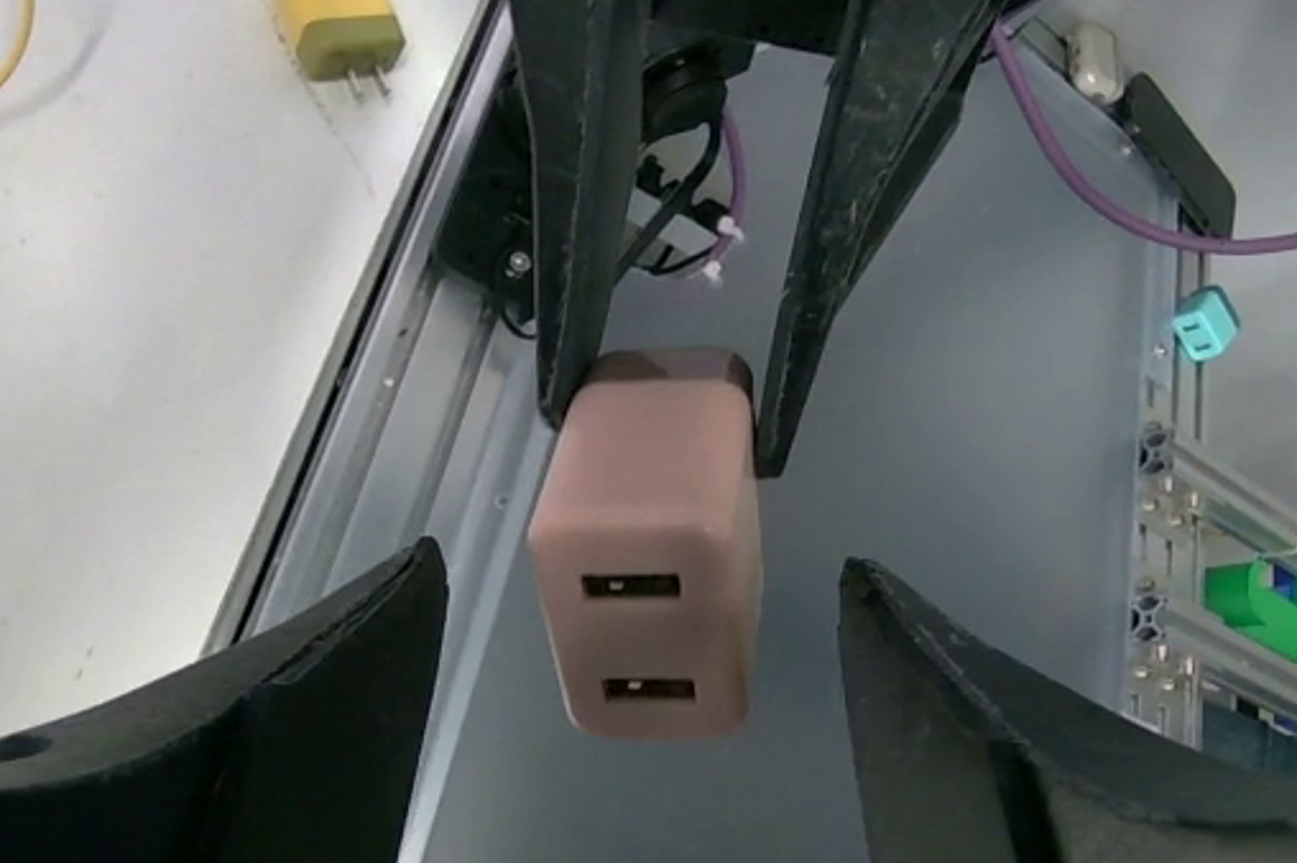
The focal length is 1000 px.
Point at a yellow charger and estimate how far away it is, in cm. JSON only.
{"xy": [335, 8], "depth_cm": 41.1}
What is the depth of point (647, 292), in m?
0.493
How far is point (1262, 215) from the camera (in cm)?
91.0
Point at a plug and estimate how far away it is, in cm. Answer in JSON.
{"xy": [647, 550], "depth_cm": 12.0}
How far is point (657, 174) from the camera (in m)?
0.471
